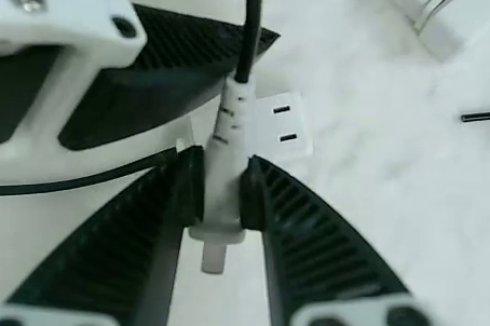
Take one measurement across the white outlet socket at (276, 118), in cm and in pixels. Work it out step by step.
Physical span: about 3.0 cm
Edge pixels: (272, 96), (285, 160)
Span in pixels = sqrt((285 - 272)^2 + (160 - 96)^2) = 65 px
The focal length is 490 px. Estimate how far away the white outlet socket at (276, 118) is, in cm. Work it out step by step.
Distance from the camera = focal length * physical span / span in pixels = 490 * 3.0 / 65 = 22.6 cm
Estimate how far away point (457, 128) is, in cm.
21.7
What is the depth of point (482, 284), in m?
0.20
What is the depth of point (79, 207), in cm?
21.9
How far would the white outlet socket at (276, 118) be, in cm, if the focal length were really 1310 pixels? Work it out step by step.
Distance from the camera = focal length * physical span / span in pixels = 1310 * 3.0 / 65 = 60.5 cm
